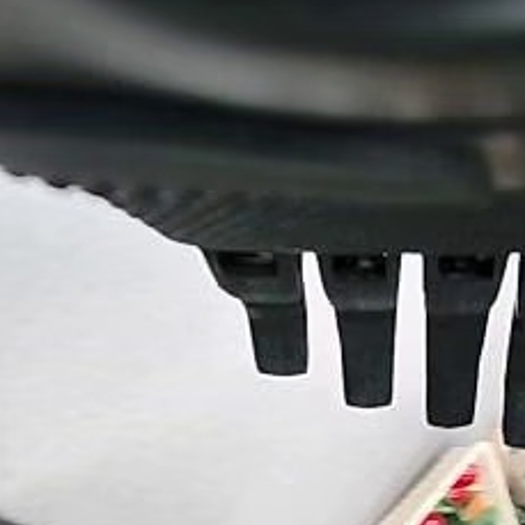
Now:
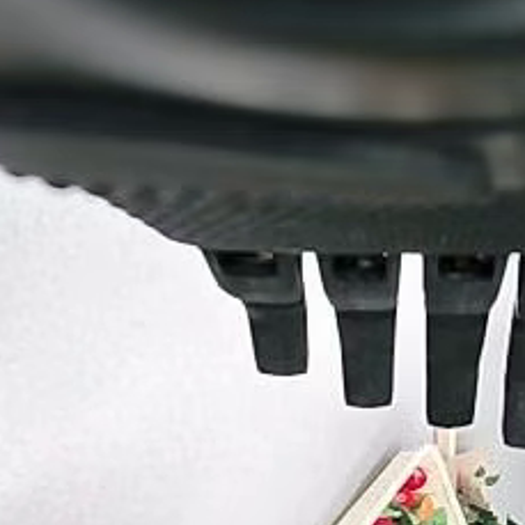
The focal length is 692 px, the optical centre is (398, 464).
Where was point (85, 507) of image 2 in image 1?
[146, 485]
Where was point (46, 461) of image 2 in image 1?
[112, 438]
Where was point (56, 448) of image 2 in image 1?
[121, 425]
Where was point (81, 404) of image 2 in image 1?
[147, 383]
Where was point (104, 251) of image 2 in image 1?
hidden
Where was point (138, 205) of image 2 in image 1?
on the gripper
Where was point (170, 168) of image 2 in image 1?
on the gripper
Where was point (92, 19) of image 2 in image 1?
on the gripper
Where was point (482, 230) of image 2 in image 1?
on the gripper
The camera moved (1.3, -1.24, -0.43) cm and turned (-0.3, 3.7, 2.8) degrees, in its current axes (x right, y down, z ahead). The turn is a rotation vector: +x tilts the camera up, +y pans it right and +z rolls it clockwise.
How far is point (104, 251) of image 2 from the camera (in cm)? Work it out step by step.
Same point in image 1: hidden, so can't triangulate
Estimated depth: about 72.0 cm
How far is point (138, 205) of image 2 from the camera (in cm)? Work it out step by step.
Same point in image 1: it moves with the camera, so can't triangulate
Estimated depth: about 7.0 cm
